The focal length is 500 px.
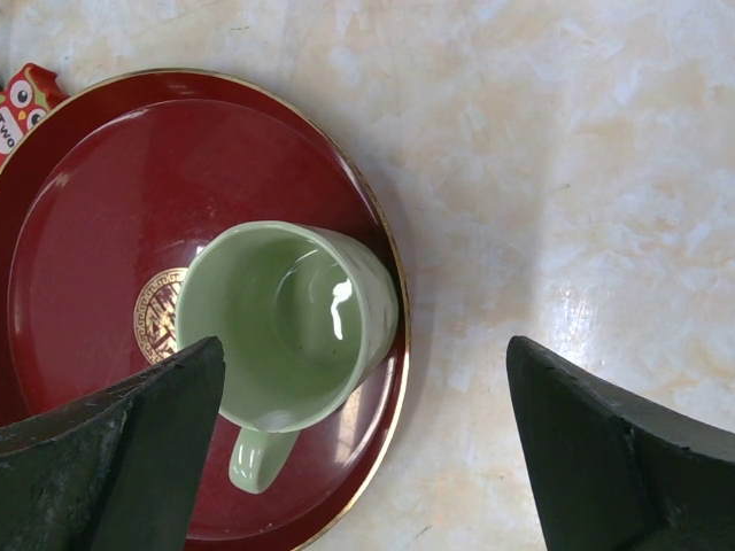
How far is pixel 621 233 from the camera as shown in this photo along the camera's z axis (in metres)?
0.254

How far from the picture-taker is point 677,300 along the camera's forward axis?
9.78 inches

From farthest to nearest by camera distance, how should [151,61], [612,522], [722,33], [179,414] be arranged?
[151,61] → [722,33] → [179,414] → [612,522]

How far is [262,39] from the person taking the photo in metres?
0.300

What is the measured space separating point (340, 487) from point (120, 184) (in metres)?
0.237

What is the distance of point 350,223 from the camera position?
28.5 centimetres

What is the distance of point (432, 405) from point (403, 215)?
0.110 m

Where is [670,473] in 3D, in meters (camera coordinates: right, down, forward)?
(0.042, 0.028, 0.068)

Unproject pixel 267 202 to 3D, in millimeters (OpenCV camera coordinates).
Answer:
(-60, -44, 299)

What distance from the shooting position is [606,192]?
0.255 m

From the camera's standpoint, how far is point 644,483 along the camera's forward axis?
0.243 ft

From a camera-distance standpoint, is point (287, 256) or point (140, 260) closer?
point (287, 256)

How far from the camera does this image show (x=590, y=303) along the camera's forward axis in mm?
259

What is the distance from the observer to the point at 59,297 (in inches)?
13.44

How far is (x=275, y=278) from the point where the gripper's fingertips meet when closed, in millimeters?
143

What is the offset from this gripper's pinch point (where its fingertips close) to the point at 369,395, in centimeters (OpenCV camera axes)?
(0.2, 4.8, 13.8)

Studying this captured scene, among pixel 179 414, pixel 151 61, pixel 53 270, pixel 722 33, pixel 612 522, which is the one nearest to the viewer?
pixel 612 522

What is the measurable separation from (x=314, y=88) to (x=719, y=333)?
25.6cm

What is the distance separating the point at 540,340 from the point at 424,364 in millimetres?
65

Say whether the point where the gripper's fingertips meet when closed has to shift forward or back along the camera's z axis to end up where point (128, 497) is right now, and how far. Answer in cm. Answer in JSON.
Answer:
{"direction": "back", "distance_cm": 5.9}

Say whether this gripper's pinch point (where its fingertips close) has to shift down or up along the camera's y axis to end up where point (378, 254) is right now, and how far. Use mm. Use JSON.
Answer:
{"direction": "up", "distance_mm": 33}

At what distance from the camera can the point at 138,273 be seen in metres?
0.324

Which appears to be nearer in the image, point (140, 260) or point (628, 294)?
point (628, 294)

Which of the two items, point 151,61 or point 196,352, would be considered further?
point 151,61

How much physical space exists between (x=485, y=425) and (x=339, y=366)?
0.088 metres

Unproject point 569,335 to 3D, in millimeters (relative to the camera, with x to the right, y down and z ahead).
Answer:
(108, 32, 262)

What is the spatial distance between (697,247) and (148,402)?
259mm
